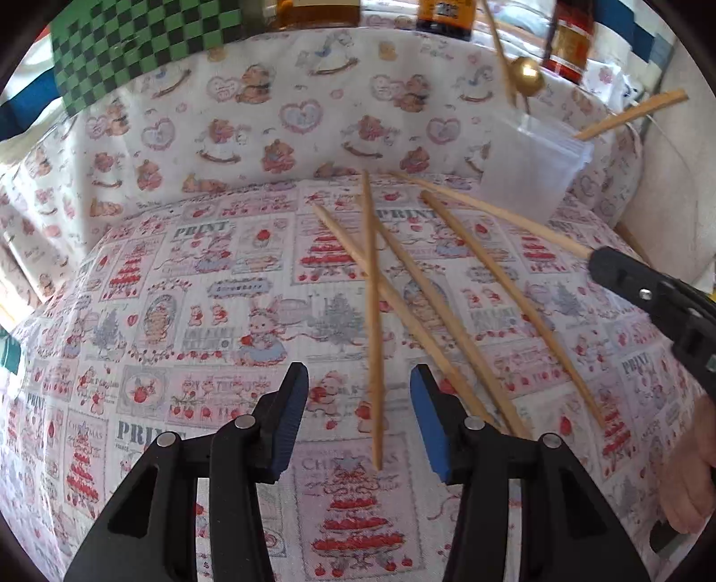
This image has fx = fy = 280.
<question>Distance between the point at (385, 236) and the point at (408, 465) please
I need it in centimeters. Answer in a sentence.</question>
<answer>Measured in 3D, the distance from the point at (385, 236) to the point at (408, 465) is 15.1 centimeters.</answer>
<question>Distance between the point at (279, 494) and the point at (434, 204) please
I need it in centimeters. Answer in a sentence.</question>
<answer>Measured in 3D, the distance from the point at (279, 494) to the point at (434, 204) is 23.2 centimeters.</answer>
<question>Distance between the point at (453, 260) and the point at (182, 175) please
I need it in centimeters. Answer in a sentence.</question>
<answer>Measured in 3D, the distance from the point at (453, 260) to the point at (182, 175) is 25.1 centimeters.</answer>
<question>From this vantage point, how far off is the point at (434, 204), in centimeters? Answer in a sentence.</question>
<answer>The point at (434, 204) lies at roughly 22.0 centimeters from the camera.</answer>
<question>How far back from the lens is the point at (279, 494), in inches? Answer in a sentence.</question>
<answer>The estimated depth of the point at (279, 494) from the camera is 3.9 inches.</answer>
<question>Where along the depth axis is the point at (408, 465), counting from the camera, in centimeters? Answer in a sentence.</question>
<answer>The distance from the camera to the point at (408, 465) is 11.0 centimeters.</answer>
